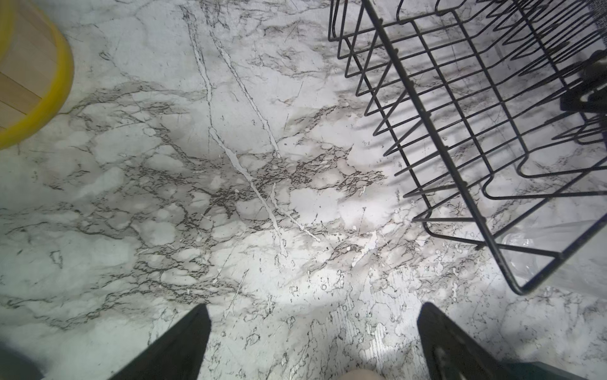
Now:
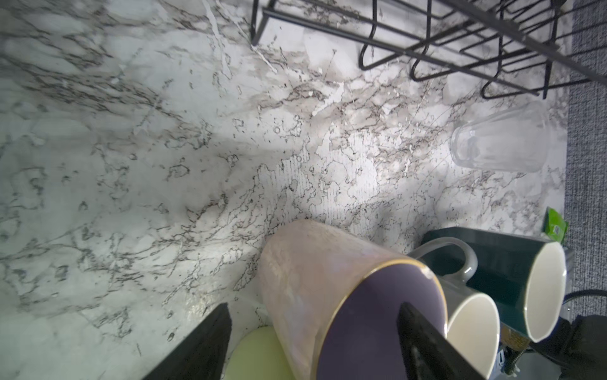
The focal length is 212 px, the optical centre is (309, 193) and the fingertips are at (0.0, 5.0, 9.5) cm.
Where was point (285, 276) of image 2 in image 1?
out of view
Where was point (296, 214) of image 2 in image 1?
[347, 362]
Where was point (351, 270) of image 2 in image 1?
out of view
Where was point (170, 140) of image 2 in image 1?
[247, 315]
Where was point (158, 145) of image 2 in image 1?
[239, 321]
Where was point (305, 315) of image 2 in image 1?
out of view
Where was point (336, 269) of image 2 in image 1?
out of view
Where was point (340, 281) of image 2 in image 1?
out of view
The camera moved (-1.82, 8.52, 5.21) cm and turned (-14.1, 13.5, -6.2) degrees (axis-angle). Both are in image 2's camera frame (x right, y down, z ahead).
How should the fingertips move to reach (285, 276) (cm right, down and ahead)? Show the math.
Match in image 1: out of view, so can't triangulate
Estimated depth: about 12.8 cm
Right of the camera: about -1.5 cm
Down from the camera: about 4.7 cm
From the fingertips = (right, down, depth) - fingertips = (-1.5, 4.7, 12.8) - (0.0, 5.0, 9.5) = (-1.5, -0.3, 3.3) cm
Is that point where the fingertips would close? no
